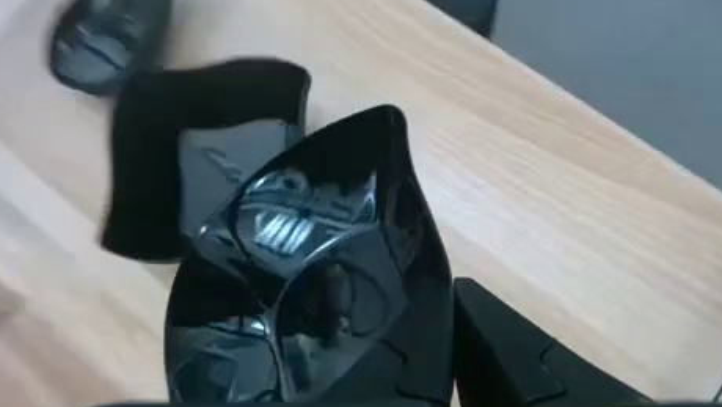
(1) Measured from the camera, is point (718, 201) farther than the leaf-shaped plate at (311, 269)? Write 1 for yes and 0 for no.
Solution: 1
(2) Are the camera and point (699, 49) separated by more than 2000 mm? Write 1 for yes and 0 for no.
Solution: 0
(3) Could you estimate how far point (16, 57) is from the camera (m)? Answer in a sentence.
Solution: Point (16, 57) has a depth from the camera of 0.294 m.
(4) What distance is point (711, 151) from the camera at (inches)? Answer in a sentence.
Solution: Relative to the camera, point (711, 151) sits at a depth of 46.2 in.
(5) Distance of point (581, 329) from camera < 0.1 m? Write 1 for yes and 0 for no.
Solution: 0
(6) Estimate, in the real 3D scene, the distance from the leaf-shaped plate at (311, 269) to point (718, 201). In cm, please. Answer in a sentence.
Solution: The straight-line distance between the leaf-shaped plate at (311, 269) and point (718, 201) is 19.7 cm.
